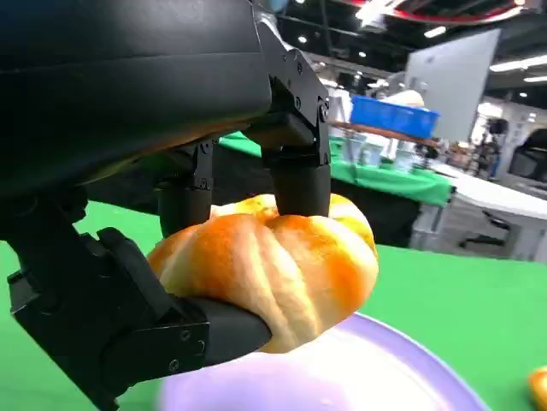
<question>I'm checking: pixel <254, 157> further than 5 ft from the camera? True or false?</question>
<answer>false</answer>
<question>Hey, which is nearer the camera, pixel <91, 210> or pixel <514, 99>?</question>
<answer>pixel <91, 210></answer>
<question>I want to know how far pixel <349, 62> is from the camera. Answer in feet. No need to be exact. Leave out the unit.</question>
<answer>16</answer>
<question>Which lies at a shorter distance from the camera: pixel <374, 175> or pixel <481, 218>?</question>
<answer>pixel <374, 175></answer>
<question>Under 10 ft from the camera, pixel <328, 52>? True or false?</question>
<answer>false</answer>
